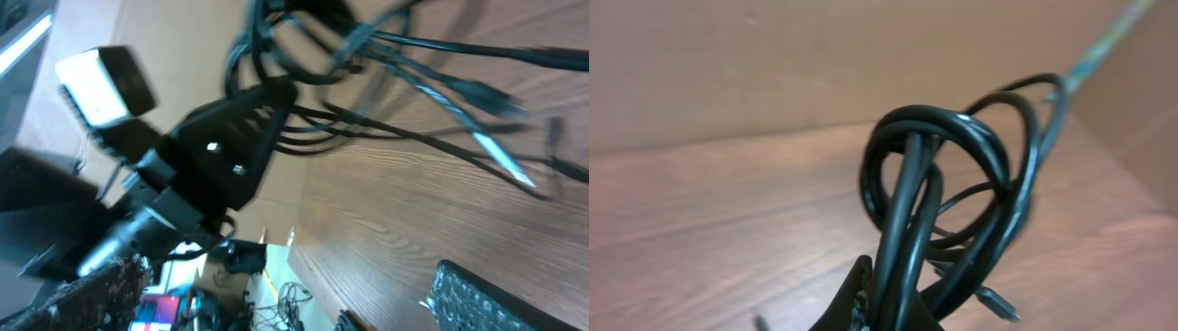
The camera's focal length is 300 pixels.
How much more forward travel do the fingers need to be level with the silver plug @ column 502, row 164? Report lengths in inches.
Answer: 12.2 in or so.
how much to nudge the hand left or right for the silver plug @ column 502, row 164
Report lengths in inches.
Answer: From here, 11.5 in right.
